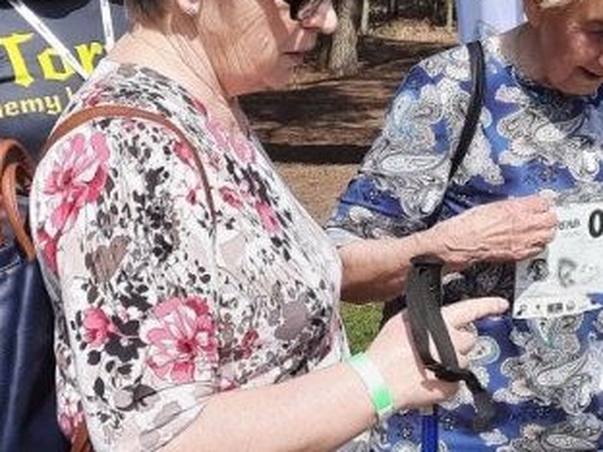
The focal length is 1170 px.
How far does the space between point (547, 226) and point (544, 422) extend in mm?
361

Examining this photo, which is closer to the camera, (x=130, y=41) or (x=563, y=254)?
(x=130, y=41)

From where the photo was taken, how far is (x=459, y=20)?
470 centimetres

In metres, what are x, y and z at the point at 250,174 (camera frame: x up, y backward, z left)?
(0.06, -1.39, 0.06)

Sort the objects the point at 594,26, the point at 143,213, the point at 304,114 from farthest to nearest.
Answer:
1. the point at 304,114
2. the point at 594,26
3. the point at 143,213

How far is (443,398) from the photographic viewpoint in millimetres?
1426

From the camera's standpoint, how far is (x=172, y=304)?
4.11ft

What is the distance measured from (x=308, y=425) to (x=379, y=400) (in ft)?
0.31

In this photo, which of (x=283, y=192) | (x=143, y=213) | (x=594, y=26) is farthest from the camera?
(x=594, y=26)

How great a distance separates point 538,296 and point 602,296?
115 mm

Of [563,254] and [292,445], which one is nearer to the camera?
[292,445]

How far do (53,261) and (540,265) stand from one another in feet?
3.23

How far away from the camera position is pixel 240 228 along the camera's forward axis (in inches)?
52.1

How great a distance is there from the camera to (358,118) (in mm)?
13095

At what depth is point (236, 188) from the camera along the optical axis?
1.34 metres

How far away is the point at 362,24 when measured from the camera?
64.7ft

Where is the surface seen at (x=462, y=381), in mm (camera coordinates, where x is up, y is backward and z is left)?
(-193, -1429, -199)

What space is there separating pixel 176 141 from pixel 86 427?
1.07 ft

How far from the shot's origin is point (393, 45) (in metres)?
20.8

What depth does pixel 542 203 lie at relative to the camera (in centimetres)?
195

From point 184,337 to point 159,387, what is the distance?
6 centimetres

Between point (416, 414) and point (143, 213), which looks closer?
point (143, 213)

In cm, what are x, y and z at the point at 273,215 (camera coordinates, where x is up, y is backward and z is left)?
(1, -140, 3)
